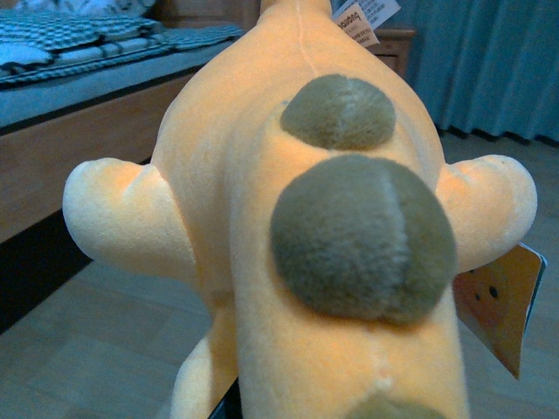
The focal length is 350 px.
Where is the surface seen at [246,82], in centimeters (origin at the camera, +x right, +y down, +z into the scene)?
(-1.0, -4.0, 10.6)

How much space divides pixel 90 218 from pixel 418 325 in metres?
0.103

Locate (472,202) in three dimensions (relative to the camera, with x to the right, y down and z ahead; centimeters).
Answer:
(6.5, -0.4, 11.6)

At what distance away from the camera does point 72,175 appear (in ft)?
0.403

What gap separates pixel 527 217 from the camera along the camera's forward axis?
119mm

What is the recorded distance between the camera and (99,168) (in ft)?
0.389

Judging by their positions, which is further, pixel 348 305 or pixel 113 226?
pixel 113 226

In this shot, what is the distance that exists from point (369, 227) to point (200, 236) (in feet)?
0.239

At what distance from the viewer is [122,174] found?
118 mm

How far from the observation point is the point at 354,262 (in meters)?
0.043

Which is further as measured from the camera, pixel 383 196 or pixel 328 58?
pixel 328 58

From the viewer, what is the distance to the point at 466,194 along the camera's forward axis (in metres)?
0.116

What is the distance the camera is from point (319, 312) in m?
0.047

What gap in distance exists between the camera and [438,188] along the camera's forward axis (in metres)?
0.118

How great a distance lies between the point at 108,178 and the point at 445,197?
113 mm

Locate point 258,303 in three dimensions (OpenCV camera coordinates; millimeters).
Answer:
(-3, 14, 53)

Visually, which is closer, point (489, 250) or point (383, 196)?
point (383, 196)

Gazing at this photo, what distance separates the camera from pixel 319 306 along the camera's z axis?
46 millimetres

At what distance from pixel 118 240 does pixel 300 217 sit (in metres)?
0.086

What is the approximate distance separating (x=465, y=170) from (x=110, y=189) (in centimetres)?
12.3

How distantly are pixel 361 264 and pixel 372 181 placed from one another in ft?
0.037
